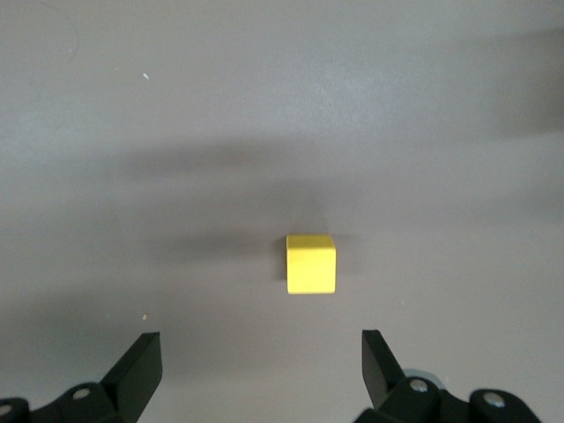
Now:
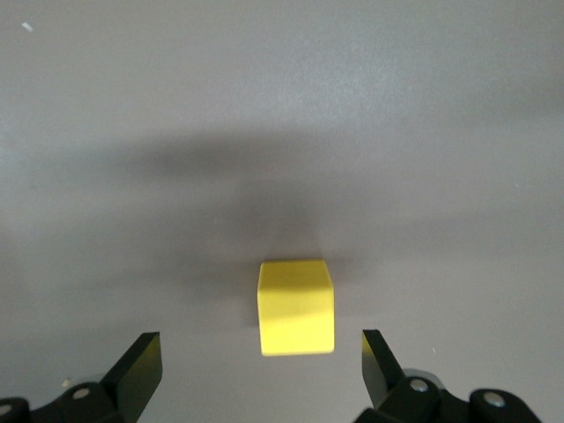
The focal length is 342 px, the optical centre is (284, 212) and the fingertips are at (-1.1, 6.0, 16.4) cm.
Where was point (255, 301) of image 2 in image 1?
[283, 259]
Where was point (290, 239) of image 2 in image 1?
[307, 218]
